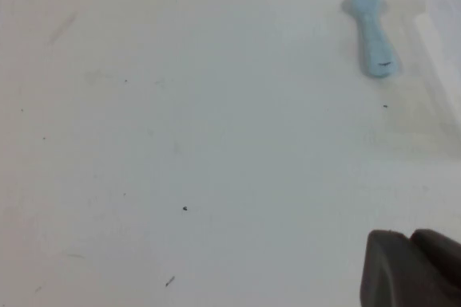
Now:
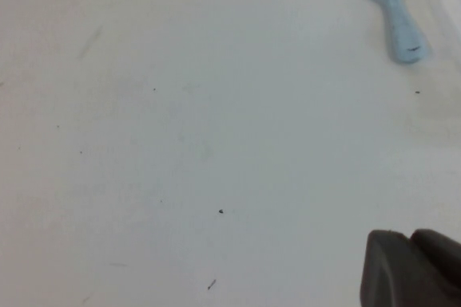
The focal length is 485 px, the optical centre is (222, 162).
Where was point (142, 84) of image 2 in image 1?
[113, 75]
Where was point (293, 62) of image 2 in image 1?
[267, 66]
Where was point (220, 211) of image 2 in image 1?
[184, 208]
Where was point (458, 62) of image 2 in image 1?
[426, 80]
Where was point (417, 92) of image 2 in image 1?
[385, 106]
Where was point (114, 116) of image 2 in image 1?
[82, 105]
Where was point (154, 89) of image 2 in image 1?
[125, 81]
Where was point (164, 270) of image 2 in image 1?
[122, 265]
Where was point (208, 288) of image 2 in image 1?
[165, 285]
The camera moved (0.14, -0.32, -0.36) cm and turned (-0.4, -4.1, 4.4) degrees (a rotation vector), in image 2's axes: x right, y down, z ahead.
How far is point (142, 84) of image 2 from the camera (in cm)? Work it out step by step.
Same point in image 1: (113, 75)
Lens distortion: small
Without the rotation = (113, 75) rotated by (0.4, 4.1, -4.4) degrees = (142, 80)
Shift in y = 80 - 84 = -4 px, too small to triangulate
Estimated depth: about 42.4 cm
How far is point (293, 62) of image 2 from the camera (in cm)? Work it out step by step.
Same point in image 1: (267, 66)
Lens distortion: small
Without the rotation = (267, 66) rotated by (0.4, 4.1, -4.4) degrees = (295, 57)
Shift in y = 57 - 62 = -5 px, too small to triangulate
Estimated depth: about 41.0 cm
